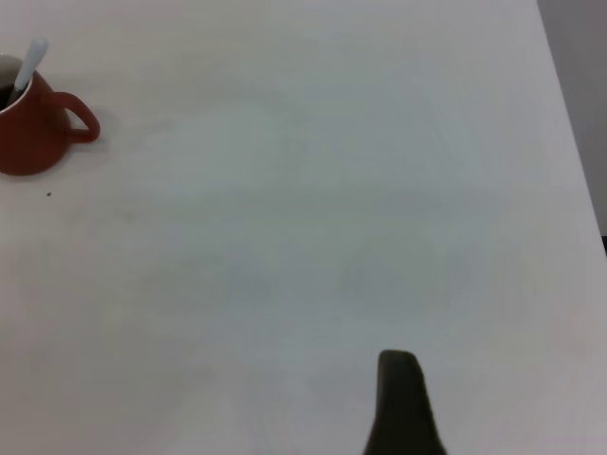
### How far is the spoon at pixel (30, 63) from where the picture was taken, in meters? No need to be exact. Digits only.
0.54

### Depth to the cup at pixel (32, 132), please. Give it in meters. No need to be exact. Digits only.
0.55

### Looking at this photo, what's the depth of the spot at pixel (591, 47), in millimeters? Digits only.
820

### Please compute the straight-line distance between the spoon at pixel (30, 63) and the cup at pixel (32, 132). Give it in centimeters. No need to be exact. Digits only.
6

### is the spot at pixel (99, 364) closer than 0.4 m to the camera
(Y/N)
N.

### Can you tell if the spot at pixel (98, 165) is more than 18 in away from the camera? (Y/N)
Y.

